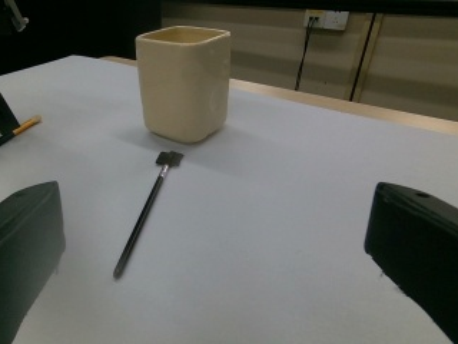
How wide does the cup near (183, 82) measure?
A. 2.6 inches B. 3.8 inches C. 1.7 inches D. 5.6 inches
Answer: B
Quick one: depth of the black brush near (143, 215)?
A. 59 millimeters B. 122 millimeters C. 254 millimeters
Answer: C
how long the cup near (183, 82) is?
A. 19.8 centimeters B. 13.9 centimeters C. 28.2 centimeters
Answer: B
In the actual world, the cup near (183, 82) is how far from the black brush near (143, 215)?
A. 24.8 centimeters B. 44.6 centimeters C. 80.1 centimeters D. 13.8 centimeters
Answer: D
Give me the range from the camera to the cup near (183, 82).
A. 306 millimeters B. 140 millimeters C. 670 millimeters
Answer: A
